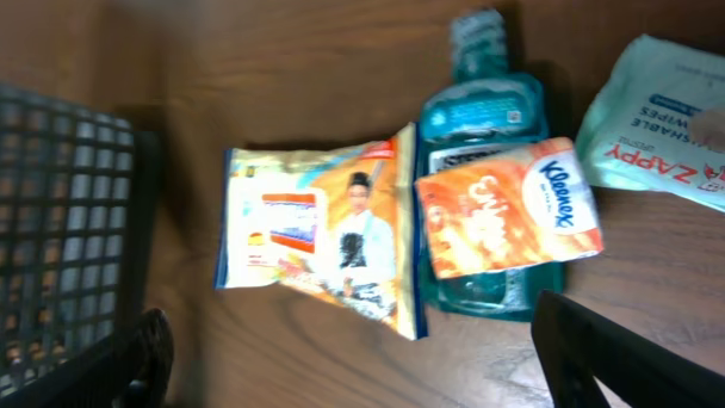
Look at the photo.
> How much do the fingers need to go left or right to get in line with the packet at (x=317, y=236)? I need it in centimeters.
left by 1.6 centimeters
> How much do the fingers need to go left or right to get in line with the wipes pack at (x=651, y=133)? I need it in centimeters.
right by 13.4 centimeters
> Tell me whether the jaws would still fall short of the packet at (x=317, y=236) once pushed 6 centimeters along their axis.
yes
